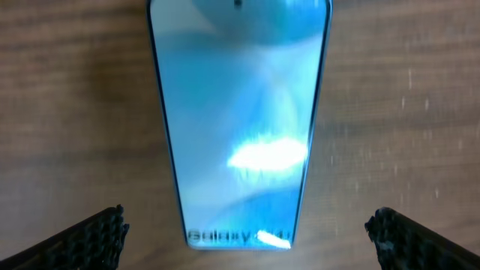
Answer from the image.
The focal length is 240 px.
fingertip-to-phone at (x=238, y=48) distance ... 2.9 inches.
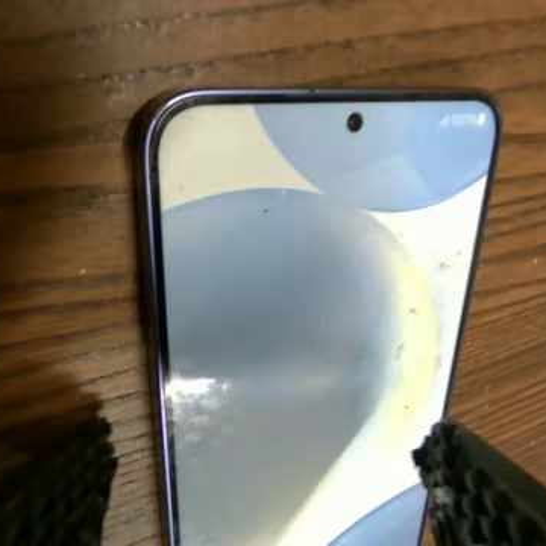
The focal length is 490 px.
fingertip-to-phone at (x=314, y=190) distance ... 2.0 inches.
